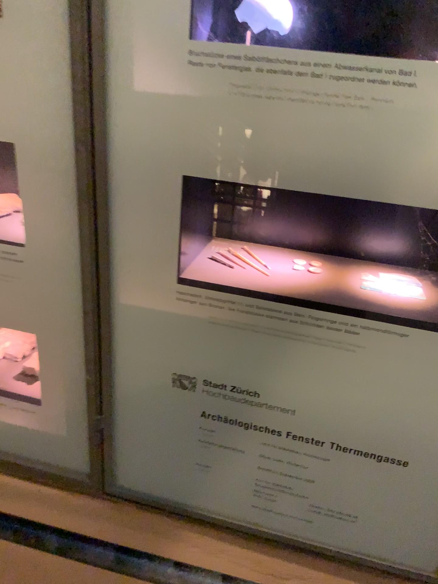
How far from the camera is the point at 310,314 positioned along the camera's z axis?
2.16 ft

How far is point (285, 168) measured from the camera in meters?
0.58

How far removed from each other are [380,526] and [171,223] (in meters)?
0.57

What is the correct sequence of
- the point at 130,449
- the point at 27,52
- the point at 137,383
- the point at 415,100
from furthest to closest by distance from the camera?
the point at 130,449 > the point at 137,383 > the point at 27,52 > the point at 415,100

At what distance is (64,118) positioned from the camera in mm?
636

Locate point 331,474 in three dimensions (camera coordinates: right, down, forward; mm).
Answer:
(174, 292, 750)

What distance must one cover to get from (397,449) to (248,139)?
0.48 meters

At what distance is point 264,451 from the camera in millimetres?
763

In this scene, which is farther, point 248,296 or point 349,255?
point 349,255

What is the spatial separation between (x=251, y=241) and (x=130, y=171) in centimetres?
31

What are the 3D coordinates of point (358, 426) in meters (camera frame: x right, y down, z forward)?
(0.20, 0.20, 0.70)

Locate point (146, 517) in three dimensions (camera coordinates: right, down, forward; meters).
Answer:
(-0.13, 0.43, 0.90)

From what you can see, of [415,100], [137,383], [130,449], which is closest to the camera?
[415,100]

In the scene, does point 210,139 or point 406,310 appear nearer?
point 210,139

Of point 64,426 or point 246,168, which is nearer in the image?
point 246,168

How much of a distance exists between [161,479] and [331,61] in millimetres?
696

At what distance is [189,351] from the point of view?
0.73m

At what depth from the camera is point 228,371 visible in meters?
0.72

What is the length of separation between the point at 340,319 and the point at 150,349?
0.94ft

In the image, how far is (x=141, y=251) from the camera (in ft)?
2.21

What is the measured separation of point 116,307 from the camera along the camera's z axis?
72 centimetres

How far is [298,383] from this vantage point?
0.70 meters

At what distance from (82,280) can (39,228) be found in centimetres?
10
